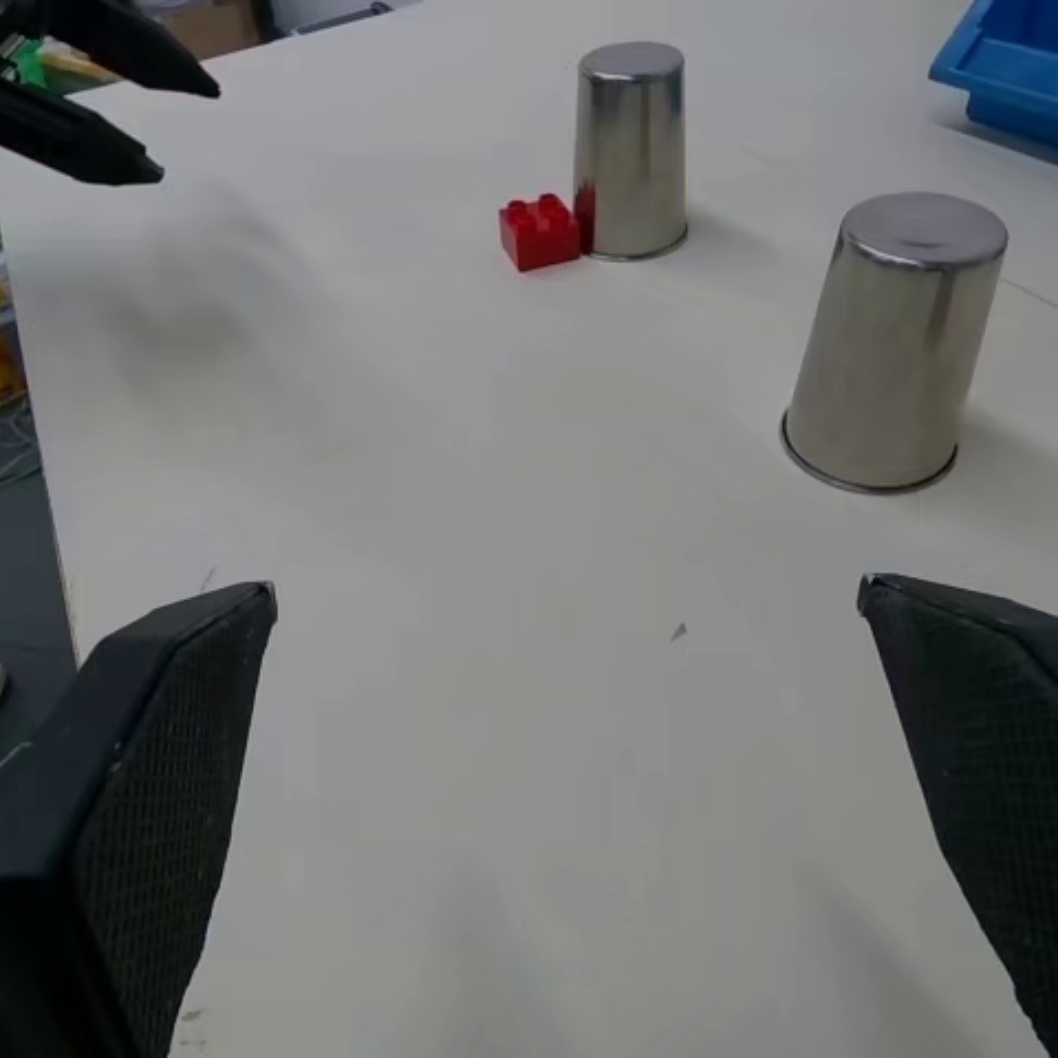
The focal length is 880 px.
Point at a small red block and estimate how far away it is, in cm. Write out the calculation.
Pixel: (541, 232)
Opposite edges: (504, 240), (577, 222)
Size in pixels = sqrt((577 - 504)^2 + (240 - 222)^2) = 75 px
Real size ≈ 3.6 cm
Distance from the camera = focal length * real size / size in pixels = 880 * 3.6 / 75 = 42.2 cm
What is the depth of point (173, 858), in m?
0.07
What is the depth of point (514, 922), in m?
0.20
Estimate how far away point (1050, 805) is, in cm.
7.0
